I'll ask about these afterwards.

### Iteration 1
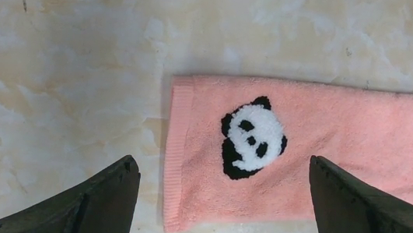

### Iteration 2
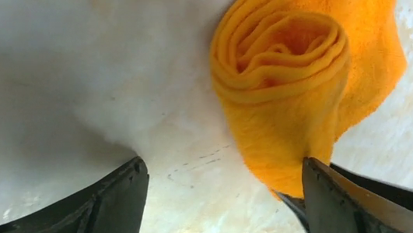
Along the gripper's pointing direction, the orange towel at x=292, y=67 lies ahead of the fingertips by 0.8 inches.
